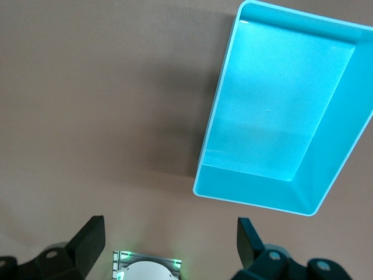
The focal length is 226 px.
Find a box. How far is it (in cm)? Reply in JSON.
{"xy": [341, 145], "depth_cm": 38.9}
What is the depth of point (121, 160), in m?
0.51
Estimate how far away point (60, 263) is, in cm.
10.1
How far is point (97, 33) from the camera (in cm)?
40.1
